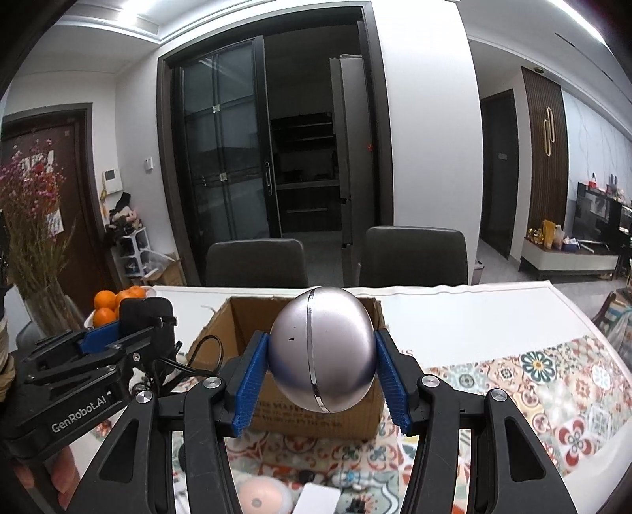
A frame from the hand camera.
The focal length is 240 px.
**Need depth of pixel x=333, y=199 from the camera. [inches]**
127.6 inches

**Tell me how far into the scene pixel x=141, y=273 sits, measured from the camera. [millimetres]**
1534 millimetres

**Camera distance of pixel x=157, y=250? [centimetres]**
167.9 centimetres

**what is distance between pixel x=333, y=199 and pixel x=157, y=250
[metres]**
2.330 metres

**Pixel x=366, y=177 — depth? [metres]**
1.482 metres

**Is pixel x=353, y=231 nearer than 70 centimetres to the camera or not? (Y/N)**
N

